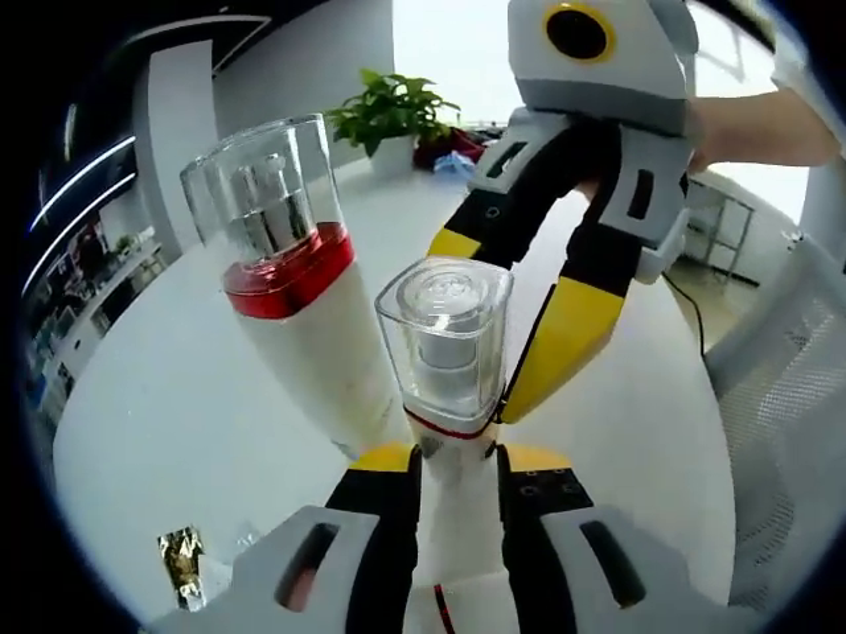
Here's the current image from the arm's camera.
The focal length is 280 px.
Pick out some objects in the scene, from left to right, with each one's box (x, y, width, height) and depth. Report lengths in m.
1. green potted plant: [327, 69, 133, 107]; 0.564 m
2. dark red bag: [414, 127, 71, 43]; 0.757 m
3. blue plastic bag: [434, 151, 41, 31]; 0.597 m

